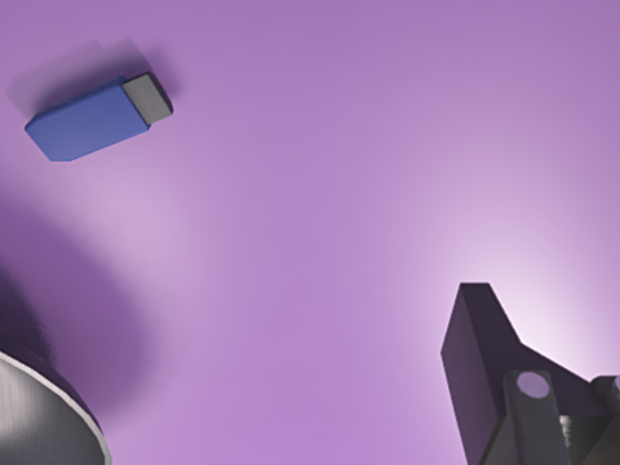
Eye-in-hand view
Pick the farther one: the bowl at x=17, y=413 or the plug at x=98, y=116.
bowl
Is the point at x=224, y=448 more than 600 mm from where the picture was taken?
Nope
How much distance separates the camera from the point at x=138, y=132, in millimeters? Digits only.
169
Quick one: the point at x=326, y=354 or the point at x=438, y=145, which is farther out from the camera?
point at x=326, y=354
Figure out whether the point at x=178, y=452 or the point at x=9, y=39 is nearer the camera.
point at x=9, y=39
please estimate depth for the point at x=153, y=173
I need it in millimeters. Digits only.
188
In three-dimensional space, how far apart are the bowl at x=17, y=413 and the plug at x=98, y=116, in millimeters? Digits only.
185
